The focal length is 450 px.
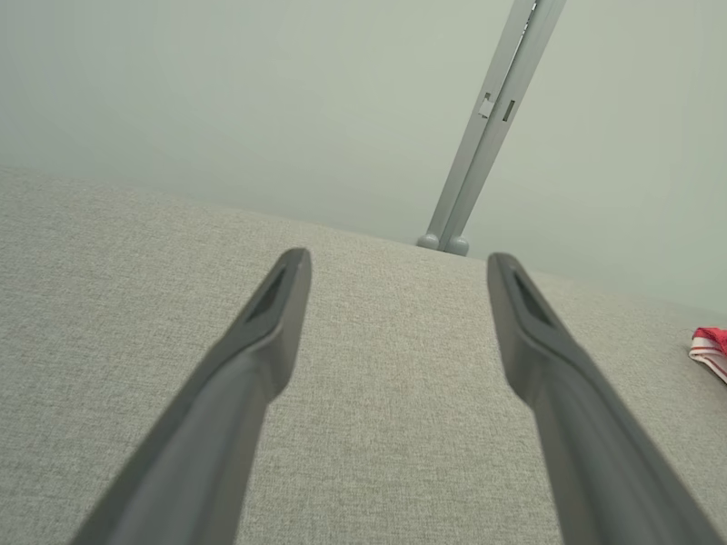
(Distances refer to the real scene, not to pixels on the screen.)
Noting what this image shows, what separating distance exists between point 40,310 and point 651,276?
0.971 m

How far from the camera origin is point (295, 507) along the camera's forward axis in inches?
8.29

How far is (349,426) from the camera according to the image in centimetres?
25.0

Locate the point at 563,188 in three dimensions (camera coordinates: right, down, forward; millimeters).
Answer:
(347, -146, 741)

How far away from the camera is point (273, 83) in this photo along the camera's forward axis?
613mm

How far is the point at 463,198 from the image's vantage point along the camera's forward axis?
29.12 inches

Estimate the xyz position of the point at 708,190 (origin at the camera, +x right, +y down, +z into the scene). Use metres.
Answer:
(0.631, -0.149, 0.760)

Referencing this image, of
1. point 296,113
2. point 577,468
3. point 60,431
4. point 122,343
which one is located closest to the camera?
point 577,468

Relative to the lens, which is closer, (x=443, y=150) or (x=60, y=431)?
(x=60, y=431)

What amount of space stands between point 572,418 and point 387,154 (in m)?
0.652

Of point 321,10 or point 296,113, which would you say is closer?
point 321,10

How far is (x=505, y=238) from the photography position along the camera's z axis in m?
0.792

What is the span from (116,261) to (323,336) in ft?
0.503

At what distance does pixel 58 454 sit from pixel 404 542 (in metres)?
0.159

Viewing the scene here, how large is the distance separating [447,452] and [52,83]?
67.9cm

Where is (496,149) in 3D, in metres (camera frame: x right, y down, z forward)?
(0.216, -0.200, 0.695)

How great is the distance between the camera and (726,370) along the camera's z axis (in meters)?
0.390

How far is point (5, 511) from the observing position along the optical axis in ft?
0.595

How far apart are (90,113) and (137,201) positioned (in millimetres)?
331

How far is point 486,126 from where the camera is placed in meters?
0.673

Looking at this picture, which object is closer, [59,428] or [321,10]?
[59,428]

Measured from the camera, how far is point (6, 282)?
273 millimetres

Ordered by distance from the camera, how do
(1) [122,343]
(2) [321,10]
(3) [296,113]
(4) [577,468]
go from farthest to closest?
(3) [296,113]
(2) [321,10]
(1) [122,343]
(4) [577,468]
